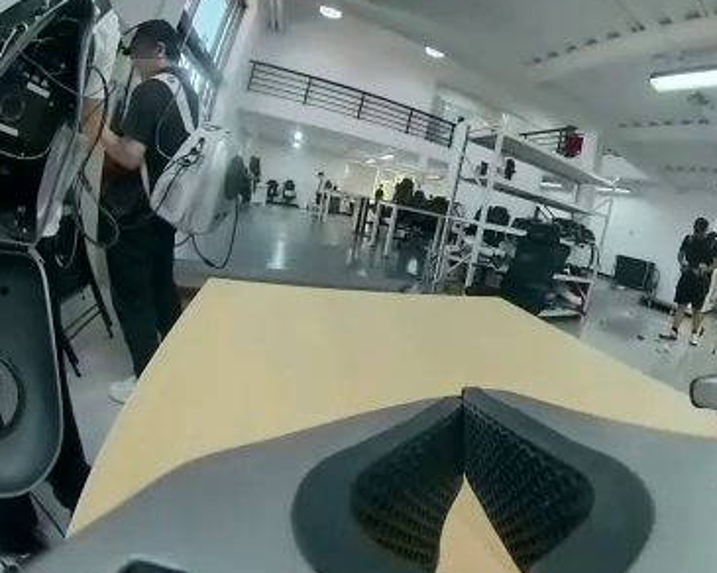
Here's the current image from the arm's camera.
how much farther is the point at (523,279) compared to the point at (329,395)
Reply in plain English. 1.65 meters.
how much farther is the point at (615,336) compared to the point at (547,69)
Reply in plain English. 0.48 meters.
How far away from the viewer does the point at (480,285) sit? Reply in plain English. Around 2.36 meters.
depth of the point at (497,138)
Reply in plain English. It's about 2.04 meters away.
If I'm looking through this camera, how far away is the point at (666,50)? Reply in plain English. Its depth is about 0.93 meters.
